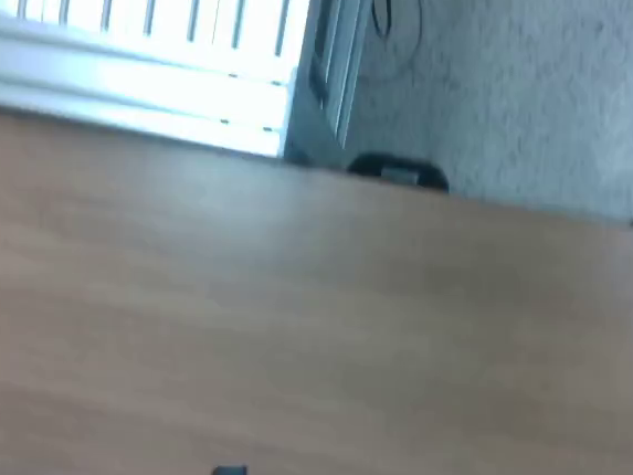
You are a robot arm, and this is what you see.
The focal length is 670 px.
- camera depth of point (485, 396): 507 millimeters.
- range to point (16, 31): 451 millimeters.
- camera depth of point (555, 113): 1145 millimeters.
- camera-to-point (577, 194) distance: 1152 millimeters.
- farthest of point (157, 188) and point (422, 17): Point (422, 17).
